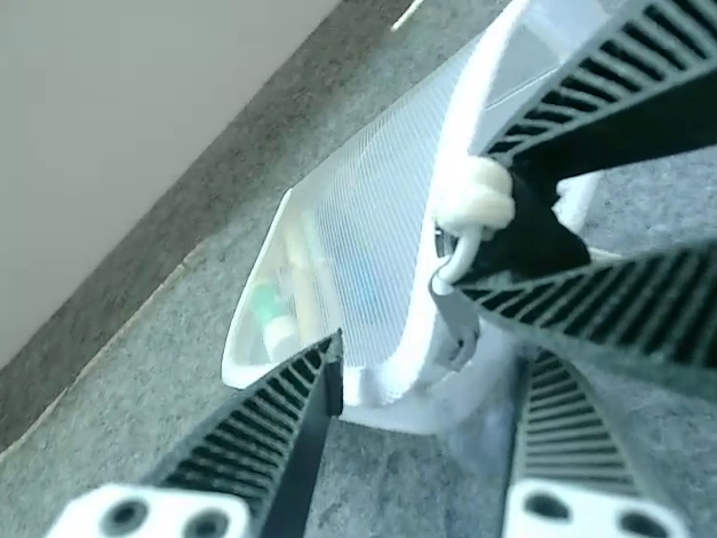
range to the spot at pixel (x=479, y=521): 197 millimeters
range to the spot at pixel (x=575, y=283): 88 millimeters
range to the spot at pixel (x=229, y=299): 321 millimeters
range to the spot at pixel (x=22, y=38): 339 millimeters
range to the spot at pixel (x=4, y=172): 365 millimeters
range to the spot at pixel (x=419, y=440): 224 millimeters
